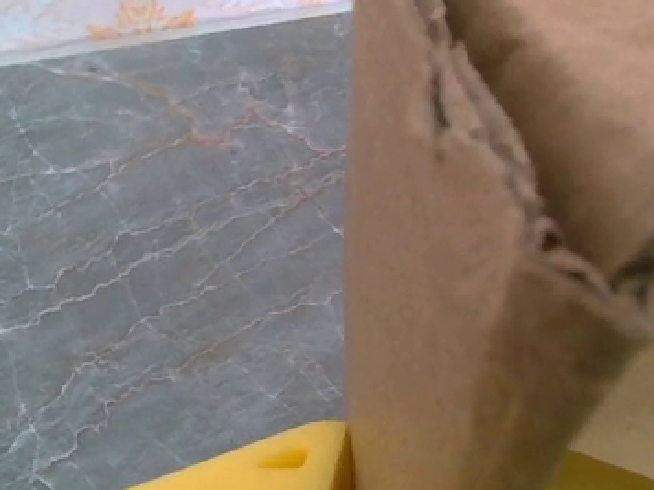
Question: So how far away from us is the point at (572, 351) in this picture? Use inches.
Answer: About 1.6 inches.

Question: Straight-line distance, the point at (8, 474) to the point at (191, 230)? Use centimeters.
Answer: Approximately 8.0 centimeters.

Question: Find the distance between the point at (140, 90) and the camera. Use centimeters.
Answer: It's roughly 25.4 centimeters from the lens.

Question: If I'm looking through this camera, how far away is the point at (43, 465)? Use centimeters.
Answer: I'd say 18.4 centimeters.

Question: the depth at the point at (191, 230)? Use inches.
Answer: Around 8.8 inches.

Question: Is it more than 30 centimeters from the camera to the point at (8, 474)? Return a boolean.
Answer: false

